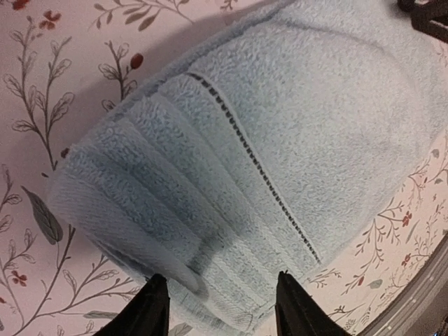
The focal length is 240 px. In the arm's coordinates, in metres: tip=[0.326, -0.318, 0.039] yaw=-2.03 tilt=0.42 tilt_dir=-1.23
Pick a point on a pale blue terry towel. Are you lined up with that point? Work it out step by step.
Pale blue terry towel: at (239, 171)
Spot straight below the gripper: (210, 262)
Error right in the picture ≈ 0.012 m
Error up in the picture ≈ 0.047 m
Picture right, in the arm's axes = (cos(yaw), sin(yaw)) = (cos(-2.03), sin(-2.03)) = (-0.443, -0.896)
Picture up, in the arm's axes = (-sin(yaw), cos(yaw)) = (0.896, -0.443)
Move = error right × picture right + error up × picture up = 0.012 × (-0.443, -0.896) + 0.047 × (0.896, -0.443) = (0.037, -0.032) m
Target = tip + move = (0.326, -0.318) + (0.037, -0.032) = (0.363, -0.350) m
Length of the move = √(0.037² + (-0.032)²) = 0.049 m
Lined up (within 0.02 m)? 0.049 ≥ 0.02, so no
